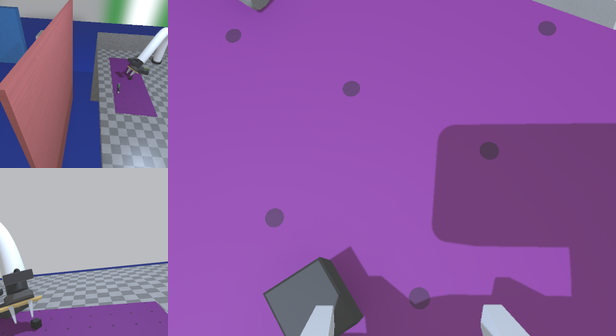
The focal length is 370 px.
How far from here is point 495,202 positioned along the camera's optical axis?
0.438 ft

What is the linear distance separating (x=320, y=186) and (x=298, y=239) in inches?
0.81

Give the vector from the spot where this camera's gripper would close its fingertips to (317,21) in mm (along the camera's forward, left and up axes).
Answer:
(60, 36, 100)

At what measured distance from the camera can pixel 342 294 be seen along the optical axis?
107 mm

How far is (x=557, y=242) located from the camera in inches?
5.09

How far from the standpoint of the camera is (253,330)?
12.2cm

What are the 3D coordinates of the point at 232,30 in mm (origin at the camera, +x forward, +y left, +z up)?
(156, 68, 59)

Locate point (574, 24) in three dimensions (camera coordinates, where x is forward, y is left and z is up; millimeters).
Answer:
(154, -72, 57)

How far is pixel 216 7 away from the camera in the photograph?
160 millimetres

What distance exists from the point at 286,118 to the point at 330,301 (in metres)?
0.073

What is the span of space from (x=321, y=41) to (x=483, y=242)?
0.334ft

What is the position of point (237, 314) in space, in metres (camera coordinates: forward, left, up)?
(0.123, 0.052, -0.049)

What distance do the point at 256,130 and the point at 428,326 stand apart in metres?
0.095

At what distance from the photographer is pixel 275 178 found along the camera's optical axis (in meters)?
0.137

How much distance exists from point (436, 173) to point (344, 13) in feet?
0.260

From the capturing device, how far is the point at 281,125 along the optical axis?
14.3cm

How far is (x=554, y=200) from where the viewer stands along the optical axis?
0.438ft

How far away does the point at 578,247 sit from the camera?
0.422 feet

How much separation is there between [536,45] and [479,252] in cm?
8.5
